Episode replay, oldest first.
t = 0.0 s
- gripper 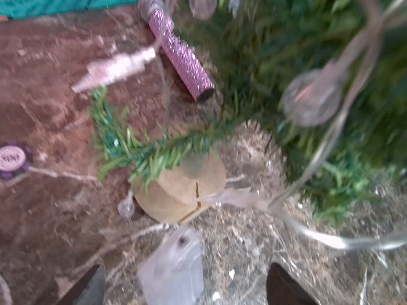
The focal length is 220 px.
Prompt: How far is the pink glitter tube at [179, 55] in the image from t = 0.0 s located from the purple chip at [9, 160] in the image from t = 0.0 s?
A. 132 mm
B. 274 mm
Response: B. 274 mm

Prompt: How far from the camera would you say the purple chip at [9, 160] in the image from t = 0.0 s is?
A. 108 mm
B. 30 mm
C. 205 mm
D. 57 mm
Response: C. 205 mm

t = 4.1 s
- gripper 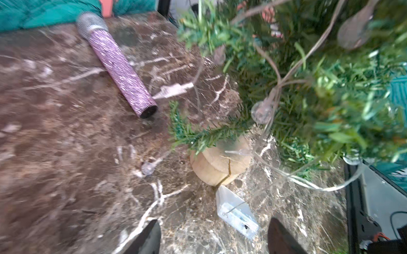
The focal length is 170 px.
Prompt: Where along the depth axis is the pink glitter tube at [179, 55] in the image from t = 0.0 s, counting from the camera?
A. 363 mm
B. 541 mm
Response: A. 363 mm

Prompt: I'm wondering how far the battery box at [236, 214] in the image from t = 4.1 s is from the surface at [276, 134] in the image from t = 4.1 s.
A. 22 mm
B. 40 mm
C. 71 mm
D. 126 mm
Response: D. 126 mm

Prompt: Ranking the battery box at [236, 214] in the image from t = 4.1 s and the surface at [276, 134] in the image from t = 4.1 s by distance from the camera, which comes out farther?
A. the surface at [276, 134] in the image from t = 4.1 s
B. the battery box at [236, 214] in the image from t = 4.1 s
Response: B. the battery box at [236, 214] in the image from t = 4.1 s

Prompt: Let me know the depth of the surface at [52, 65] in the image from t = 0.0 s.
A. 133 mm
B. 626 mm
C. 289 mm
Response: C. 289 mm

